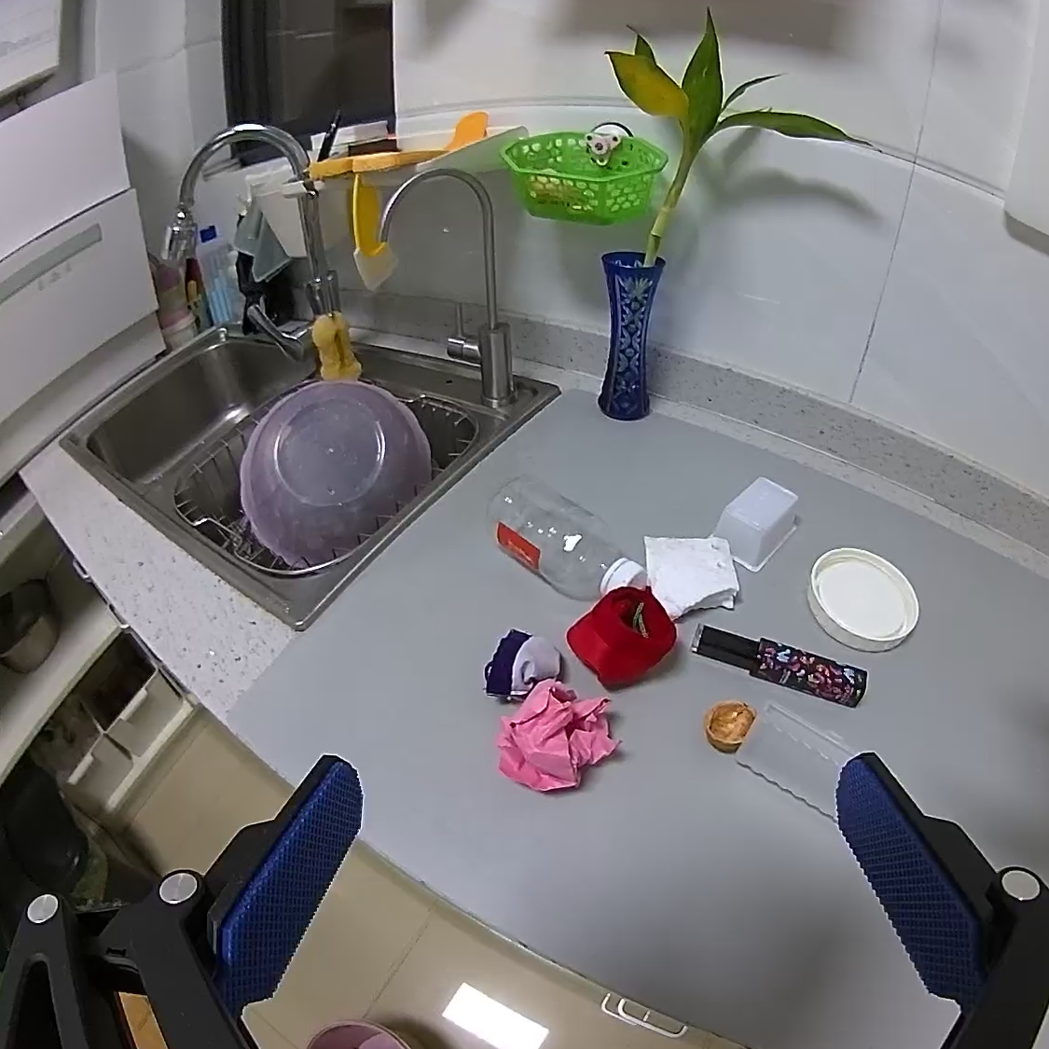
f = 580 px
Prompt: Tell me which of the pink paper @ (556, 736) and the blue vase @ (628, 281) is more distant from the lens.
Response: the blue vase

Prompt: What would you say the width of the pink paper @ (556, 736) is? Round it.
Response: 0.07 m

Prompt: what is distance of the white tissue @ (690, 575) to the camera
Round it.
Response: 0.42 m

